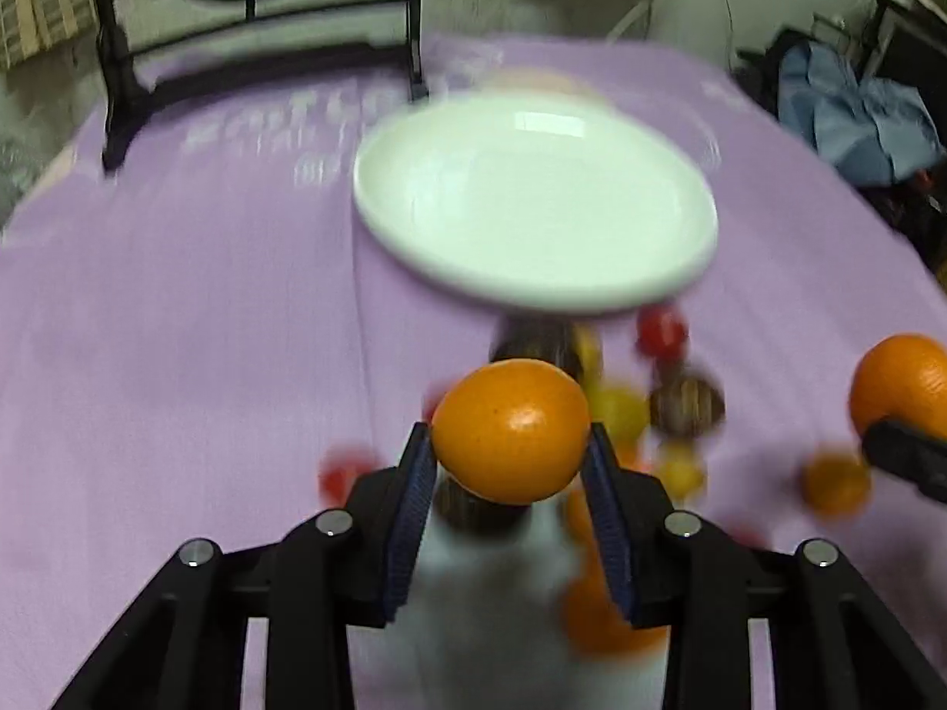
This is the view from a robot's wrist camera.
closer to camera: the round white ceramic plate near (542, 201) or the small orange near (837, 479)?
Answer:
The small orange is closer to the camera.
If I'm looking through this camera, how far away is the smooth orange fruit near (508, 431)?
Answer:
Roughly 9.9 cm.
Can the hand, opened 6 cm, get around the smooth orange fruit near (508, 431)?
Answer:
yes
